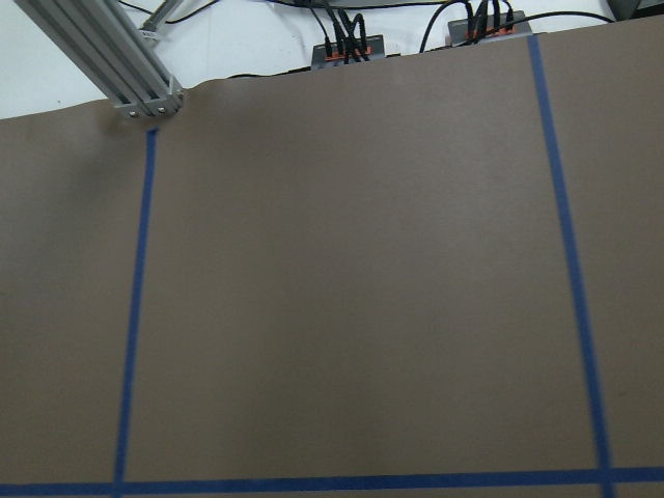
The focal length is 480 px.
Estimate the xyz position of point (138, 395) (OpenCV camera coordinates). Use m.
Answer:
(-0.176, 0.135, 0.434)

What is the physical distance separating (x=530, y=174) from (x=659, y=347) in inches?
6.88

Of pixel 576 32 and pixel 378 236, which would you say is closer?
pixel 378 236

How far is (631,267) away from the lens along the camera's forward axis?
398 millimetres

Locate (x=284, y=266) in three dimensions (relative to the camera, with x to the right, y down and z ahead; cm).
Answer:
(-4.4, 1.8, 44.9)

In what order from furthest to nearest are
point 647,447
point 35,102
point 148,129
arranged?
point 35,102, point 148,129, point 647,447

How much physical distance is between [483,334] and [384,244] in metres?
0.116

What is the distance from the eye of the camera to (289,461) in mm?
395

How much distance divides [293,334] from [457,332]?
5.60 inches

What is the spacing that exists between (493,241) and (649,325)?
0.137 meters

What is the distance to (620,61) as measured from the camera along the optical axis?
456mm

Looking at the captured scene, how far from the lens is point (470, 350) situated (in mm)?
398

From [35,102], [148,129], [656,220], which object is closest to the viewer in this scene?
[656,220]

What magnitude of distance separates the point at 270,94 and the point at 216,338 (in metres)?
0.260

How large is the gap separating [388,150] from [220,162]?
173 millimetres

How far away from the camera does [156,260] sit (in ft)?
1.552

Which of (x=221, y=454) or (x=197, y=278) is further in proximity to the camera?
(x=197, y=278)

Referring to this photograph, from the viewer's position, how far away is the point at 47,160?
534 millimetres

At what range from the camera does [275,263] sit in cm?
45.1

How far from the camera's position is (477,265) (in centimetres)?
41.9

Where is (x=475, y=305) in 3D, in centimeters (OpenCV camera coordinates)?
(12.2, 5.0, 40.9)

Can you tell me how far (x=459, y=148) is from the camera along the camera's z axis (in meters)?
0.456
